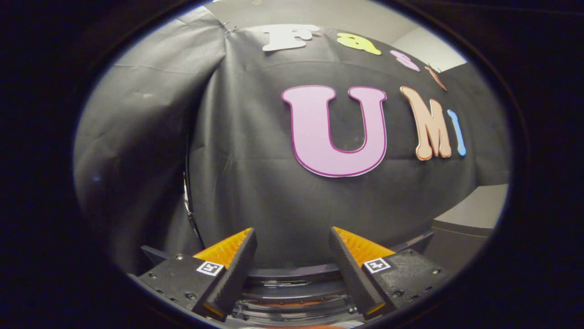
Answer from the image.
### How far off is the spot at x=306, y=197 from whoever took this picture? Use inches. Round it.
About 12 inches

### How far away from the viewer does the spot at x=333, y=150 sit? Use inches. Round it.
About 12 inches

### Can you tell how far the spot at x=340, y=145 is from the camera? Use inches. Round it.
About 12 inches

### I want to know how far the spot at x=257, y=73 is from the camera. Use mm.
About 325 millimeters

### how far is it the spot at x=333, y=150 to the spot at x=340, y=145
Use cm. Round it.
About 2 centimeters

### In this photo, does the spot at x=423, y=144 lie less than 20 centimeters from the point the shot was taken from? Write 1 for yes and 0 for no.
0

